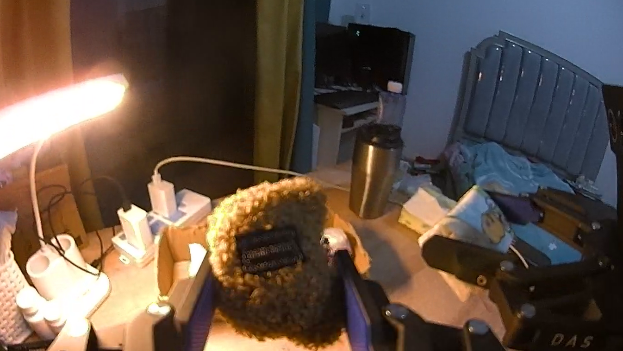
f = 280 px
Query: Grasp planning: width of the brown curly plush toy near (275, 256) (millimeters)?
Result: Probably around 43 mm.
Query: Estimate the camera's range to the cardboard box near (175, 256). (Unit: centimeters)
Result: Roughly 39.9 cm.
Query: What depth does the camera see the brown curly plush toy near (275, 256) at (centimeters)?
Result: Looks like 10.2 cm.
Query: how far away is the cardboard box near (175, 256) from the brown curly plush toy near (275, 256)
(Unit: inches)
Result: Around 13.5 in, point to point.
